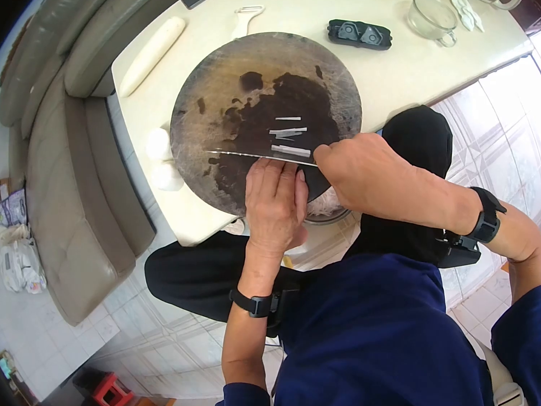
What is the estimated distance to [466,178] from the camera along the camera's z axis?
0.673 m

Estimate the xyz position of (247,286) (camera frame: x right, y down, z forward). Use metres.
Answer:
(-0.036, 0.121, 0.307)

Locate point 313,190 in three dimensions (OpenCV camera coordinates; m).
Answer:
(0.061, -0.019, 0.312)

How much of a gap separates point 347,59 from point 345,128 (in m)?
0.153

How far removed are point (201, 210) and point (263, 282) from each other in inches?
6.94

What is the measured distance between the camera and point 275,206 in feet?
0.870

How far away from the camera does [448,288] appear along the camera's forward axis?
74.3cm

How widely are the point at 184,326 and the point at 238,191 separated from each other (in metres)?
1.096

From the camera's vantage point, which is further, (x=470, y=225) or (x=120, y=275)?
(x=120, y=275)

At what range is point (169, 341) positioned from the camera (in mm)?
1115

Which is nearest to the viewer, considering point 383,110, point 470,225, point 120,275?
point 470,225

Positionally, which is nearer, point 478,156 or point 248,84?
point 248,84

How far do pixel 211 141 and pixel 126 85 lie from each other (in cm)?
30.5

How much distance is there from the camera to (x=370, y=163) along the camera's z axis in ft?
0.594

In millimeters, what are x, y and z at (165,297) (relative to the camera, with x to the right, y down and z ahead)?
(-200, 170, 352)

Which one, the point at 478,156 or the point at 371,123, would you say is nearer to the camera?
the point at 371,123

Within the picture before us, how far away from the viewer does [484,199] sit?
14.5cm

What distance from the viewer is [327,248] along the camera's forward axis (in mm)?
820

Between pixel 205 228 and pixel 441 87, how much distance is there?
0.521 m

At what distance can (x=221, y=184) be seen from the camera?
1.109 feet

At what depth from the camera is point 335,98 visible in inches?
11.34

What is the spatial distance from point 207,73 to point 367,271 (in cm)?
43.5

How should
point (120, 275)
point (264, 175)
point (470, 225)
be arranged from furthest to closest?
point (120, 275)
point (264, 175)
point (470, 225)
